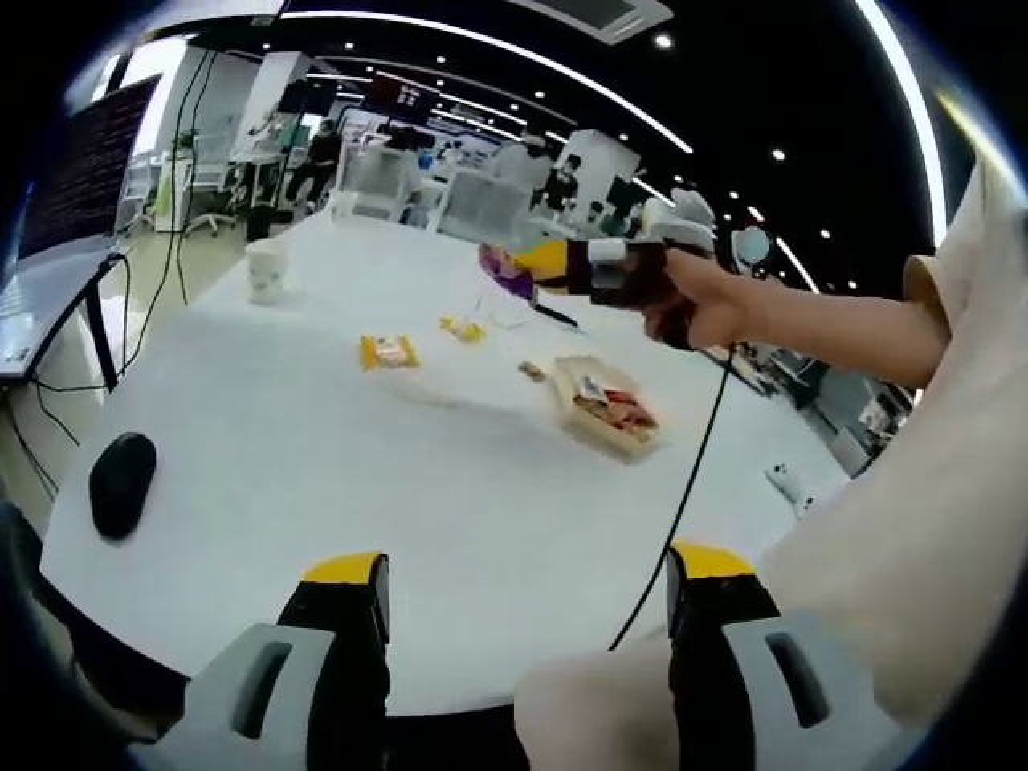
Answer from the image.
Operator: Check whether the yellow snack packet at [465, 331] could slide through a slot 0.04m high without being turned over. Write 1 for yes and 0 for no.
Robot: 1
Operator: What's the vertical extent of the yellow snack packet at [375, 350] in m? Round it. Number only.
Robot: 0.02
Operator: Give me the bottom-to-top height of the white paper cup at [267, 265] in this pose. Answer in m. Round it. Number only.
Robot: 0.08
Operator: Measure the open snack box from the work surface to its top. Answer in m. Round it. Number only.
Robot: 0.03
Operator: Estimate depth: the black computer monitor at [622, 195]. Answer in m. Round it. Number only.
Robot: 3.55
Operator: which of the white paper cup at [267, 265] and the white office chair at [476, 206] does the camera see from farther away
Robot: white office chair
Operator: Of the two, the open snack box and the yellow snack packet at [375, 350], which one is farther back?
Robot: open snack box
